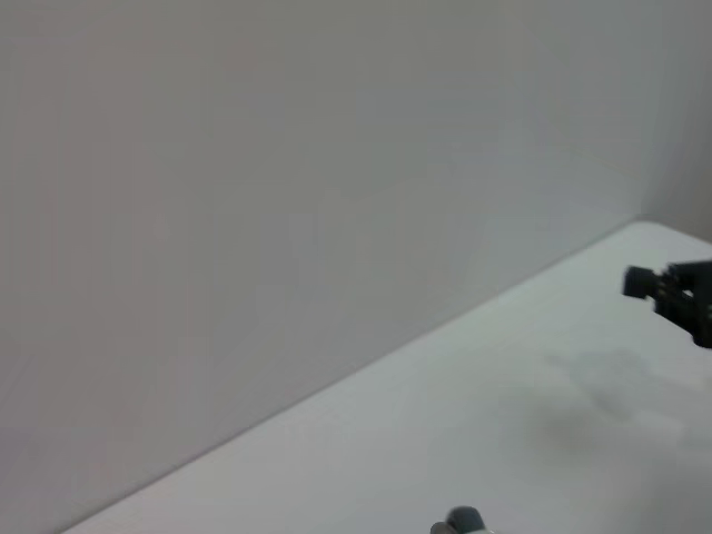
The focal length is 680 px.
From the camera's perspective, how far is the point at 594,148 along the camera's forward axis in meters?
0.758

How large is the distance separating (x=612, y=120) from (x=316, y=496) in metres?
0.520

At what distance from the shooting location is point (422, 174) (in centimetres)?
59.3

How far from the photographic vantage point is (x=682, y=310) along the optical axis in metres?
0.495

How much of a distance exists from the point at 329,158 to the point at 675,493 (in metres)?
0.370

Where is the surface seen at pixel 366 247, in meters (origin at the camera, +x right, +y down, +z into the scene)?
(0.016, -0.020, 0.586)

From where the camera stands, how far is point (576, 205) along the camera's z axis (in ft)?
2.570

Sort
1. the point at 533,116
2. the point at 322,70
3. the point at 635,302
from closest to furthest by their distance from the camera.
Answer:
the point at 322,70
the point at 533,116
the point at 635,302

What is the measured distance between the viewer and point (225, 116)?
1.463 feet

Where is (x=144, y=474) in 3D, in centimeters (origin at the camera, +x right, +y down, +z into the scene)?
(-15.6, 15.6, 52.2)

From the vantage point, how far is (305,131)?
492 millimetres

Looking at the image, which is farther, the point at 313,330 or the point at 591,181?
the point at 591,181

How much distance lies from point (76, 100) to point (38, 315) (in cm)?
13.4

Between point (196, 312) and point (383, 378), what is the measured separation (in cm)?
21.6

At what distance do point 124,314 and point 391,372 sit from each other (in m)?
0.279

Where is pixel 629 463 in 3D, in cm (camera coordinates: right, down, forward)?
(22.6, 15.6, 55.2)

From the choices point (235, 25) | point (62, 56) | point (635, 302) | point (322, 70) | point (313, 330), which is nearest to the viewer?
point (62, 56)

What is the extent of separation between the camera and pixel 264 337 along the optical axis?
550 millimetres

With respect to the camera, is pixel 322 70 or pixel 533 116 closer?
pixel 322 70

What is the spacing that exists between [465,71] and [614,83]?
245mm

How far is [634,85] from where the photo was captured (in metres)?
0.756

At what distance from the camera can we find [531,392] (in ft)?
2.047

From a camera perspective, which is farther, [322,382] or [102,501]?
[322,382]
